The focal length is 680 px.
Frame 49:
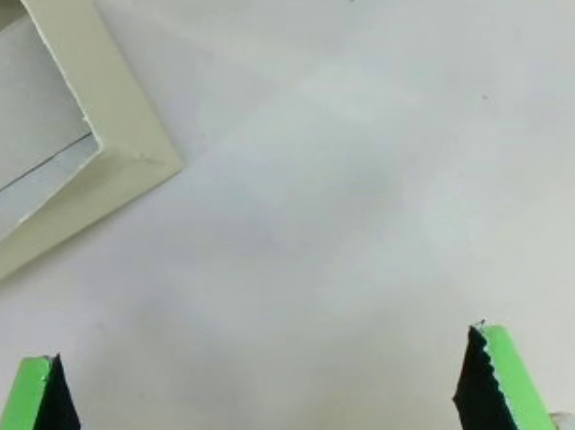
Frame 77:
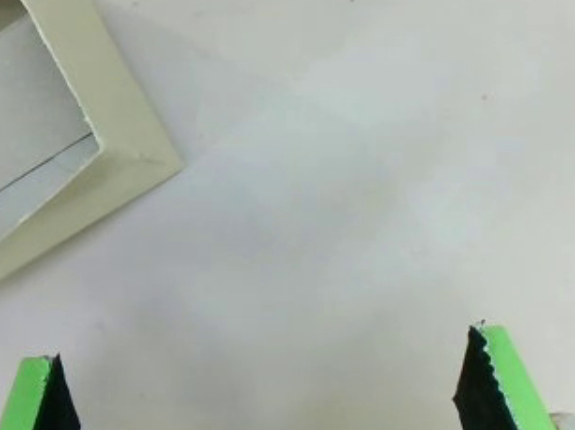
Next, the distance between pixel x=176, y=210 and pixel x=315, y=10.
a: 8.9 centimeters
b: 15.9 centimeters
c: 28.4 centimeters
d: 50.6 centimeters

a

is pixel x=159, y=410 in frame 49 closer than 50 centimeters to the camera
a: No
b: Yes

b

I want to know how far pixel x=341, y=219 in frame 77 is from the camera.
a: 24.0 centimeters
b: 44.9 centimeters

a

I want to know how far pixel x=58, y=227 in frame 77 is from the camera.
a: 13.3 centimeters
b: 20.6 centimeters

b

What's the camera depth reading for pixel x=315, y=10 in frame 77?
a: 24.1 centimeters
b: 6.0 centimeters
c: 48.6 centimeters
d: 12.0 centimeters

a

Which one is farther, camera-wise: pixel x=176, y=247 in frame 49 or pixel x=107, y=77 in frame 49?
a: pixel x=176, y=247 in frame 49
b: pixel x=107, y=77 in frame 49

a

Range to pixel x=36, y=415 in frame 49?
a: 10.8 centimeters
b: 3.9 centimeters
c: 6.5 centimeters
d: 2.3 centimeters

a

